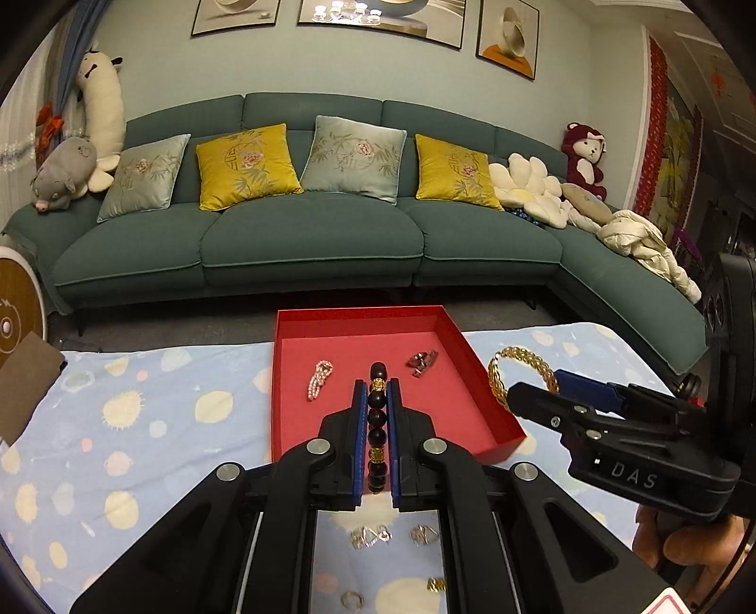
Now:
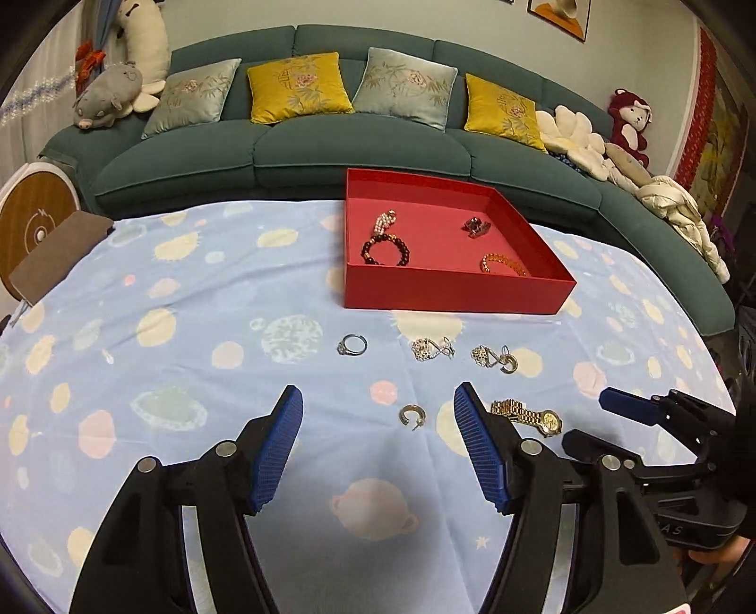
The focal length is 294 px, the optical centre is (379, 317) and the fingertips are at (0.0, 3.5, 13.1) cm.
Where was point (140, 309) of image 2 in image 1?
[102, 486]
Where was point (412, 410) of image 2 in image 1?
[352, 595]
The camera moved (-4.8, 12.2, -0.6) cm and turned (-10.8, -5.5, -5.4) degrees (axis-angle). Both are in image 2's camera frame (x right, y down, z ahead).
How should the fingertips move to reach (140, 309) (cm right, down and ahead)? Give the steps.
In image 1: (102, 486)
Lens distortion: too large to triangulate
Depth by eye ≈ 22.2 cm
Right of the camera ≈ -24.1 cm
Down from the camera ≈ -0.9 cm
From the fingertips = (right, down, depth) − fingertips = (-24.1, -0.9, 22.2) − (0.0, 3.5, 13.1) = (-24.1, -4.4, 9.1) cm
Is that point where the fingertips would close? no
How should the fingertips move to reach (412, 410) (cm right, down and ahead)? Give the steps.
In image 1: (352, 595)
Lens distortion: too large to triangulate
Depth by eye ≈ 19.9 cm
Right of the camera ≈ 2.3 cm
Down from the camera ≈ 6.5 cm
From the fingertips = (right, down, depth) − fingertips = (2.3, 6.5, 19.9) − (0.0, 3.5, 13.1) = (2.3, 3.0, 6.8) cm
Is that point where the fingertips would close? no
